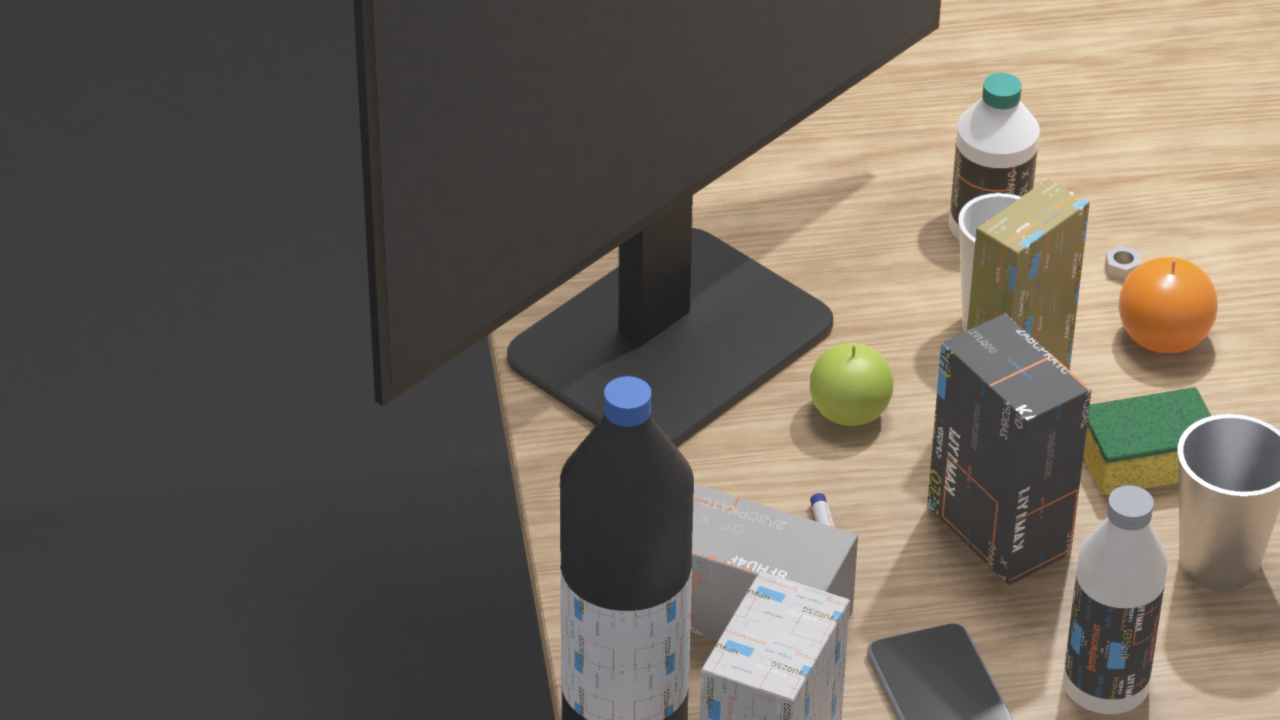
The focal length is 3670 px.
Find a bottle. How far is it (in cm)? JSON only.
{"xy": [1116, 607], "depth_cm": 249.1}
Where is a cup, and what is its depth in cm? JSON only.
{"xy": [1227, 499], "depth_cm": 257.5}
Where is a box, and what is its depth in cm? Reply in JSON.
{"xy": [1032, 266], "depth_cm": 269.3}
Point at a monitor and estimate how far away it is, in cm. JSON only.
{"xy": [586, 170], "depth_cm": 263.2}
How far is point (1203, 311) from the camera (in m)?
2.800
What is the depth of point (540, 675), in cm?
356.0
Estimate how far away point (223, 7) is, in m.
4.348
